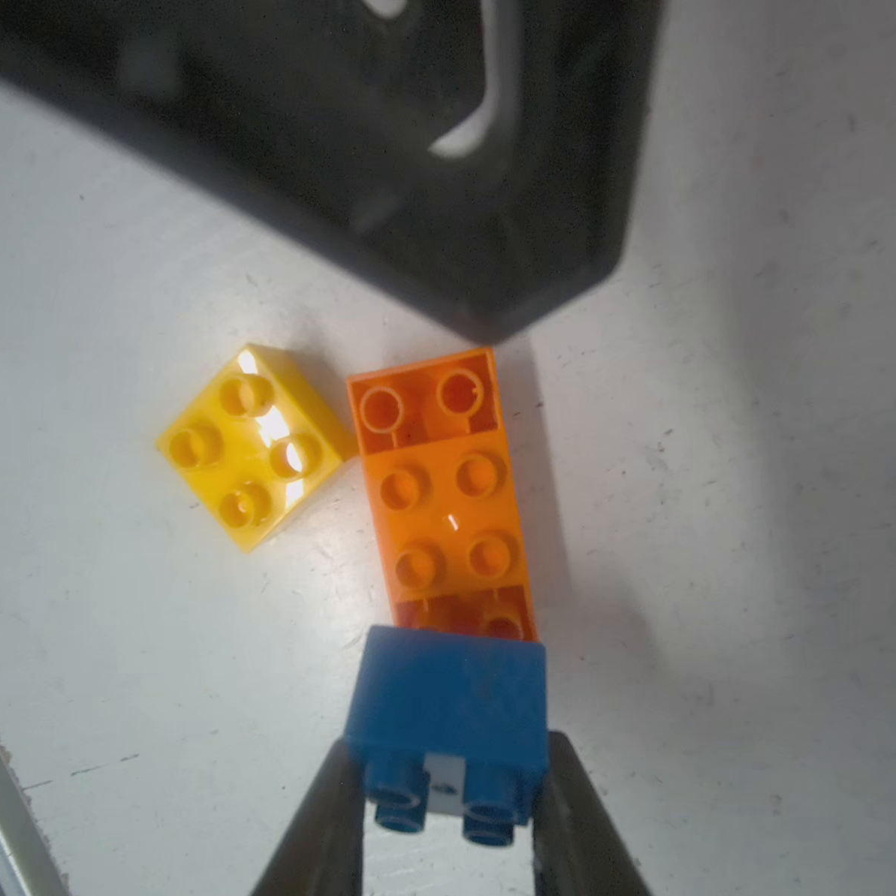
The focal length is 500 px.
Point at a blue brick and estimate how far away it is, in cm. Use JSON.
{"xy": [448, 699], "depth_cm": 8.1}
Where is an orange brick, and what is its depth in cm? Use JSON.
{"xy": [428, 408], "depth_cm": 9.8}
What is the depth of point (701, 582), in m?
0.119
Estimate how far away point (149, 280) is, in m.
0.124
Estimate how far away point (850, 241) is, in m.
0.106
